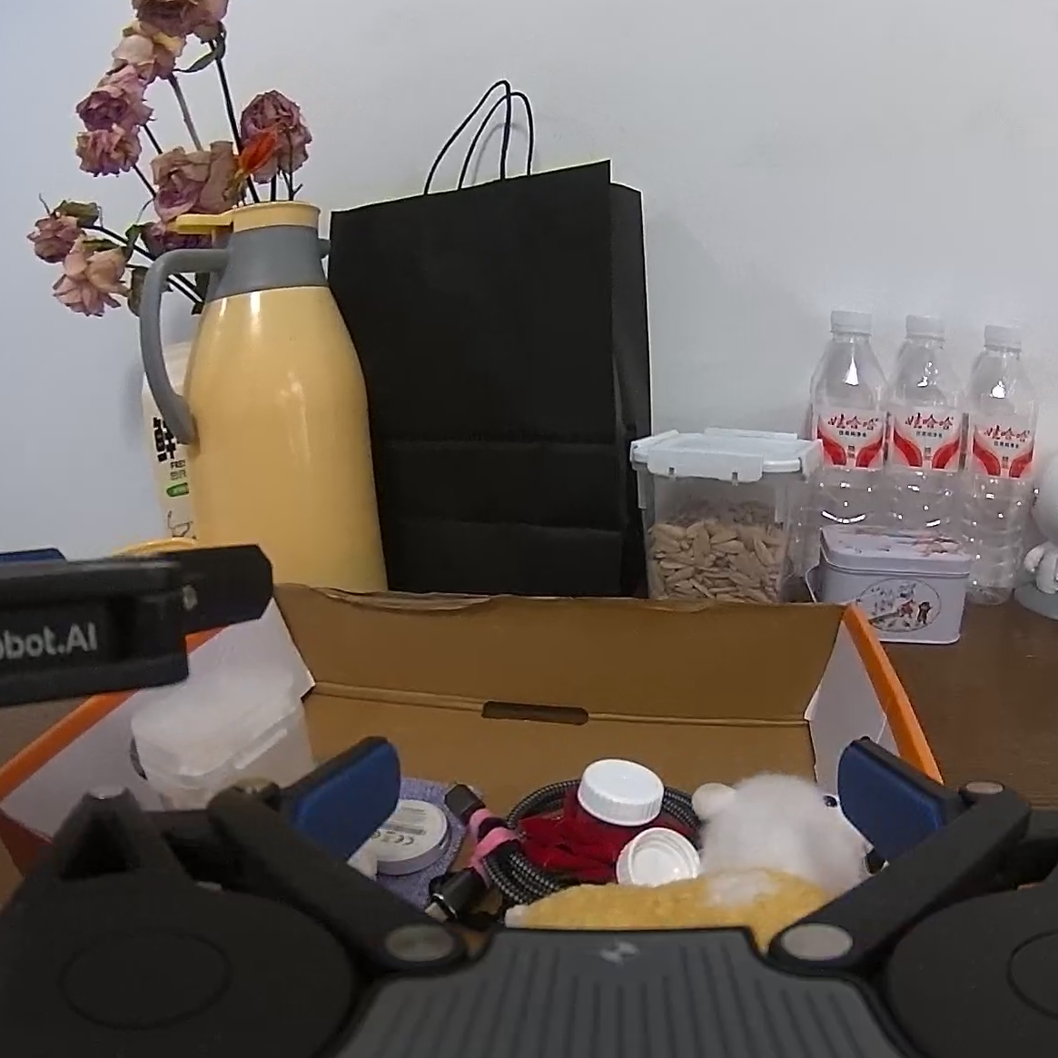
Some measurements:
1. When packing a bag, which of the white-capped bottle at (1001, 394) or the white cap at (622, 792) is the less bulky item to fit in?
the white cap
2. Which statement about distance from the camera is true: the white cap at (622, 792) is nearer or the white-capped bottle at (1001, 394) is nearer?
the white cap is nearer
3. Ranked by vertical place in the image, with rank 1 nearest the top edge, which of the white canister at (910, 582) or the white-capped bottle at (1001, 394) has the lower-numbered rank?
the white-capped bottle
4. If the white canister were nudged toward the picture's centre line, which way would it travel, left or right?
left
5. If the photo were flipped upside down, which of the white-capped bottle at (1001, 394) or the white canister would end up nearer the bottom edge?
the white-capped bottle
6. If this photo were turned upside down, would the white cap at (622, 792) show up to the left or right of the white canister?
right
